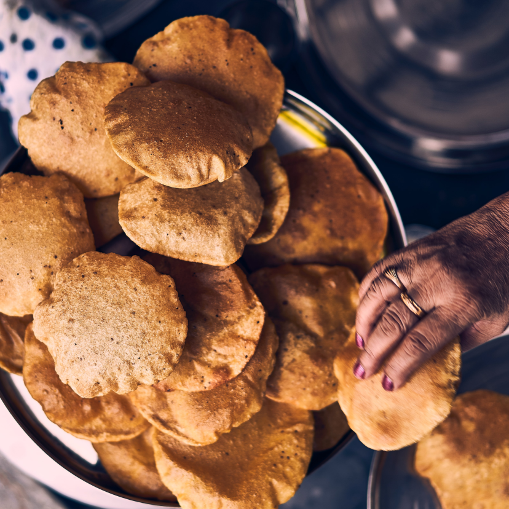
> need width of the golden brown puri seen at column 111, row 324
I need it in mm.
95
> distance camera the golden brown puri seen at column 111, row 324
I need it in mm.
368
